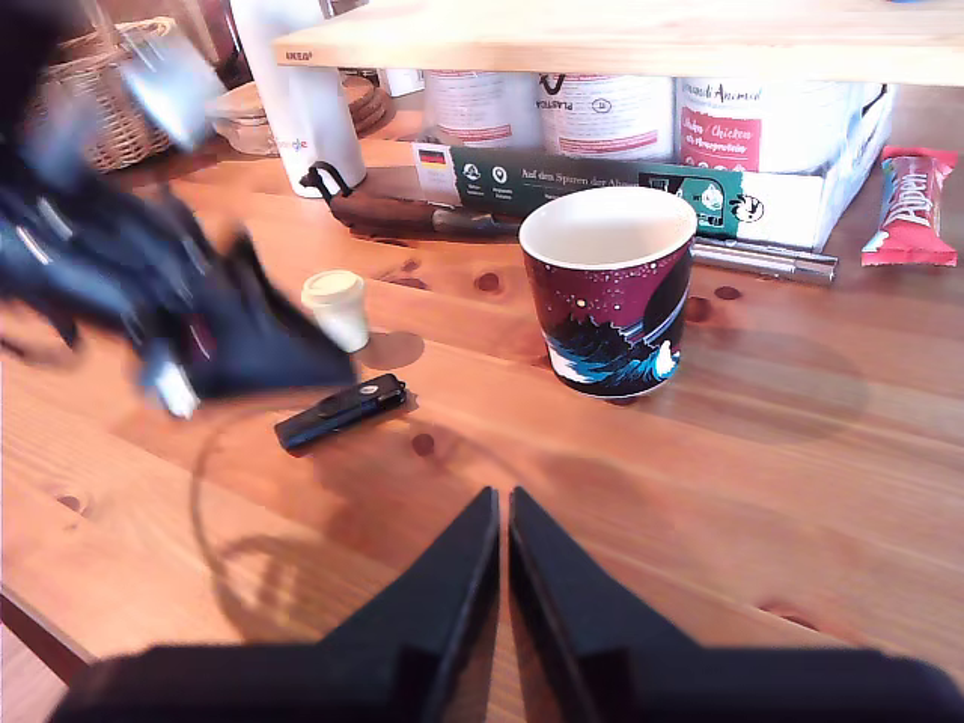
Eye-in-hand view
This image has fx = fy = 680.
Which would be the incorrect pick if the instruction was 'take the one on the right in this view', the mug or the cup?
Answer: the cup
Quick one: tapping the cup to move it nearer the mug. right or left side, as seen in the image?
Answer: left
